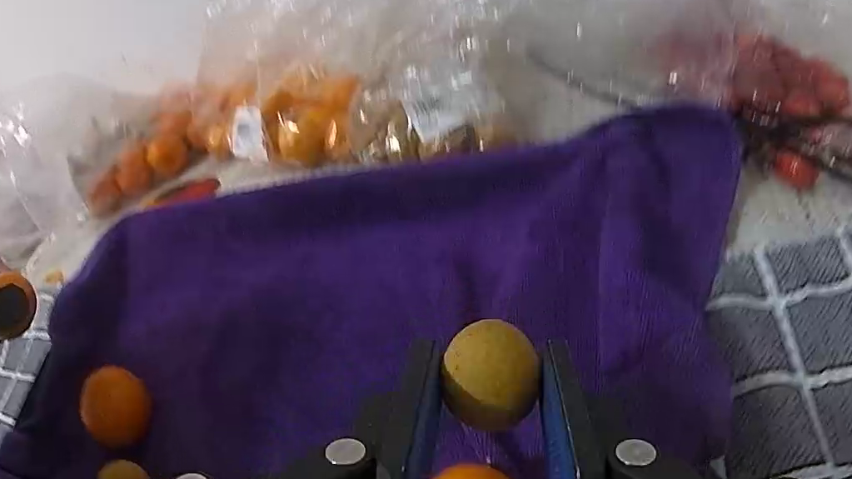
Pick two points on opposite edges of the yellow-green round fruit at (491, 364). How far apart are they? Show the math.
Actual span: about 2.6 cm
Edge pixels: (491, 319), (491, 431)
Span in the image = 431 - 319 = 112 px
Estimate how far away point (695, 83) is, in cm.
24.3
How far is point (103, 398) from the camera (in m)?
0.185
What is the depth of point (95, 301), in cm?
25.5
